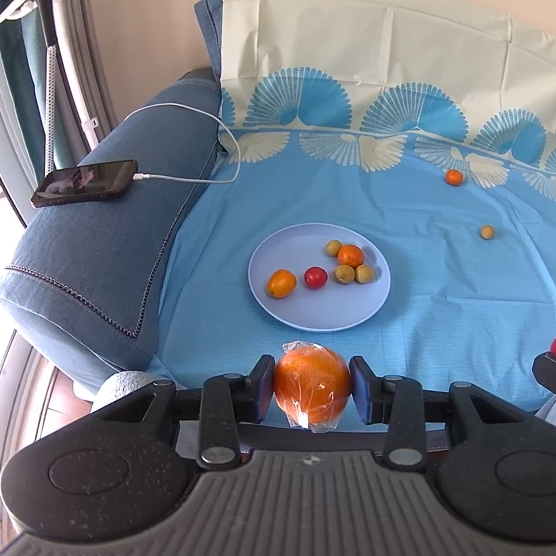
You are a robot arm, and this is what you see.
Check whether the width of the light blue plate is under 40 cm. yes
How wide is the kumquat from the gripper's point of view? 3.5 cm
Which is more close to camera, the backrest or the phone? the phone
What's the range from the camera to the light blue plate? 42.1 cm
which one is more distant the cherry tomato or the tan fruit the tan fruit
